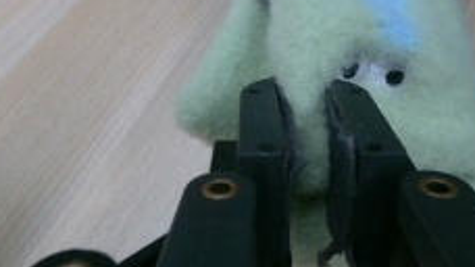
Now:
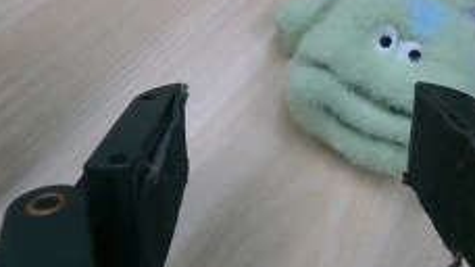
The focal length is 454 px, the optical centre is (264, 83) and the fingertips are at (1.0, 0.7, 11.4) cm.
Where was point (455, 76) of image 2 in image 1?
[457, 98]
